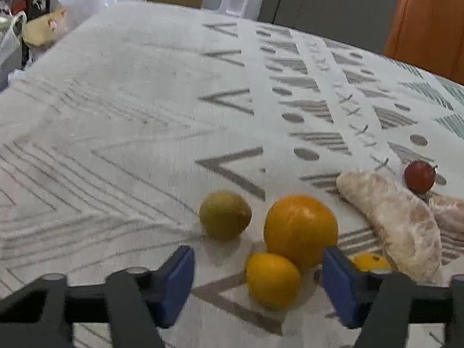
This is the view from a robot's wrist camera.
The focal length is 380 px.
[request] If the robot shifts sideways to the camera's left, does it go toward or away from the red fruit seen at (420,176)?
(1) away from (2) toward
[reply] 1
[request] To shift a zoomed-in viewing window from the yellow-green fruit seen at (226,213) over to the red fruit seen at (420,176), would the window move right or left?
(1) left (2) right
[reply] 2
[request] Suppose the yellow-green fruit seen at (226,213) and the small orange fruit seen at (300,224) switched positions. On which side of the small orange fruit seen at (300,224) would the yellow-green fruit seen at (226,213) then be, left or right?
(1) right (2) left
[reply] 1
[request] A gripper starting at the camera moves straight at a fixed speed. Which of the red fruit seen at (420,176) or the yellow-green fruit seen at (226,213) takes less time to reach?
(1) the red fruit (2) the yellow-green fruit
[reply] 2
